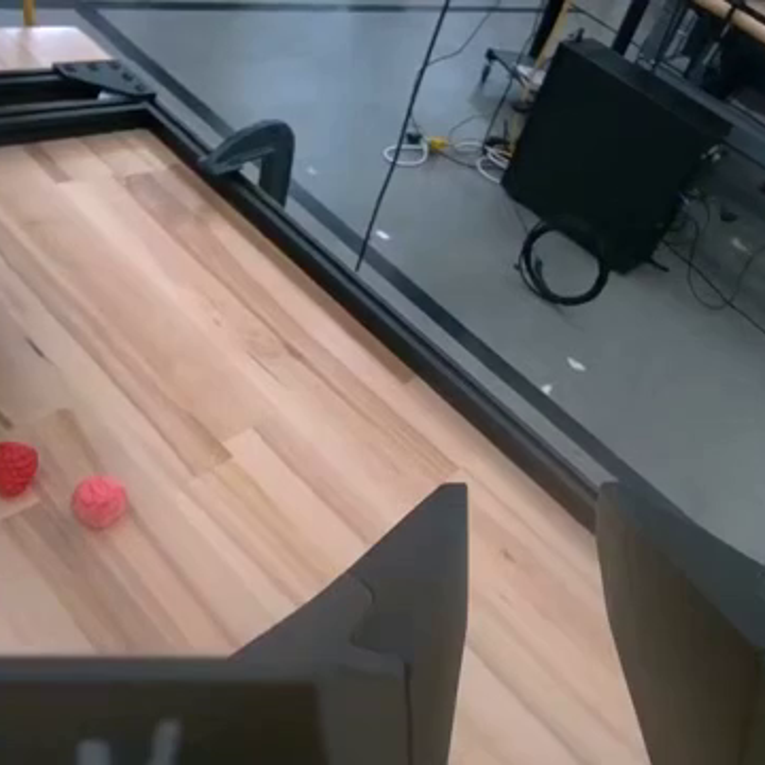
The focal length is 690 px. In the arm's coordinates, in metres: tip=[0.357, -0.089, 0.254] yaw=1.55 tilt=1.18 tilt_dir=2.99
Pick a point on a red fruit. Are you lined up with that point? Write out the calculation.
Red fruit: at (11, 457)
Spot straight below the gripper: below the image
Offset right in the image ≈ -0.183 m
Offset up in the image ≈ 0.156 m
Image right, in the arm's axes = (cos(yaw), sin(yaw)) = (cos(1.55), sin(1.55)) = (0.021, 1.000)
Image up, in the arm's axes = (-sin(yaw), cos(yaw)) = (-1.000, 0.021)
Move = offset right * image right + offset up * image up = -0.183 * (0.021, 1.000) + 0.156 * (-1.000, 0.021) = (-0.160, -0.180) m
New position = tip + move = (0.357, -0.089) + (-0.160, -0.180) = (0.197, -0.269) m
Distance to move = sqrt((-0.160)^2 + (-0.180)^2) = 0.241 m
Lined up (within 0.02 m)? 0.241 >= 0.02, so no
